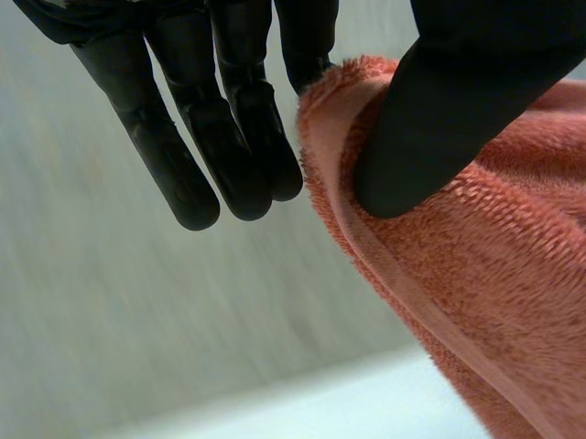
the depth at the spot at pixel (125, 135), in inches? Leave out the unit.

21.5

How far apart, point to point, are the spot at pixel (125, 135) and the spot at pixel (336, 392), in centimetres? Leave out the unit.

51.2

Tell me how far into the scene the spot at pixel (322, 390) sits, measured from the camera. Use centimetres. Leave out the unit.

57.3

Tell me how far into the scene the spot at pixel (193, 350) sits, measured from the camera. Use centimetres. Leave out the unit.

57.2

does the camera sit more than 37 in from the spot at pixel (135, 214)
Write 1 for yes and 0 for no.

0

